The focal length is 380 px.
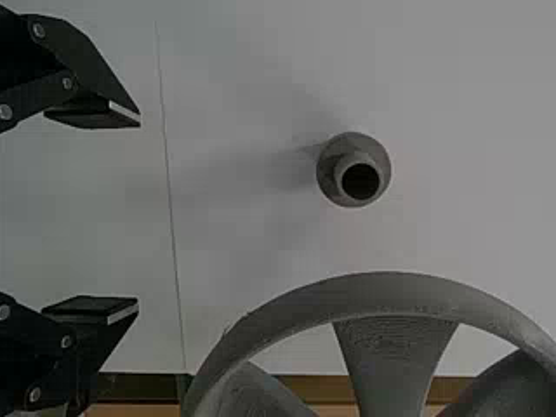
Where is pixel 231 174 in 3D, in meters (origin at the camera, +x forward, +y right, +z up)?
(0.420, -0.050, 0.037)

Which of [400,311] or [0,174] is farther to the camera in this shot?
[0,174]

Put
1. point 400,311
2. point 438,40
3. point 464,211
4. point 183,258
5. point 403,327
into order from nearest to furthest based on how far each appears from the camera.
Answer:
1. point 400,311
2. point 403,327
3. point 438,40
4. point 464,211
5. point 183,258

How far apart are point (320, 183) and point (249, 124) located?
0.356 ft

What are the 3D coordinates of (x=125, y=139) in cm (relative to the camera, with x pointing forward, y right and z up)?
(41.7, -16.5, 7.5)

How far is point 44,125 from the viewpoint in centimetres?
41.9

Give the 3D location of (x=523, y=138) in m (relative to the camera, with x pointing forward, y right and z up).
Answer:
(0.389, 0.265, 0.076)

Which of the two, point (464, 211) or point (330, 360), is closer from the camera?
point (464, 211)

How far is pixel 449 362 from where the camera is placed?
477mm

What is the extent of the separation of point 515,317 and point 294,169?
0.259 metres

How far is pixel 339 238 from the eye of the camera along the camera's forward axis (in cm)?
43.4

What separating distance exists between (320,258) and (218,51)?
25.2cm

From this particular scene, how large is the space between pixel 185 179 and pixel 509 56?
365 millimetres

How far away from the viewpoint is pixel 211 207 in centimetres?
43.3

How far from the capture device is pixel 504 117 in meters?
0.384

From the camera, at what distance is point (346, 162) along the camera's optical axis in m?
0.308

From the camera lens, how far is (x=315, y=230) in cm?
43.3

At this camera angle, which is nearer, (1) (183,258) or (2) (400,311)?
(2) (400,311)

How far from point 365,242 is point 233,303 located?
179 mm

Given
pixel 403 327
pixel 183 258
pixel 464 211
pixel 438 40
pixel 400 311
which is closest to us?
pixel 400 311

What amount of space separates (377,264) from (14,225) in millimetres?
432

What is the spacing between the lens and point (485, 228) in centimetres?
42.1

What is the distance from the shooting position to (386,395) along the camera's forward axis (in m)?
0.242
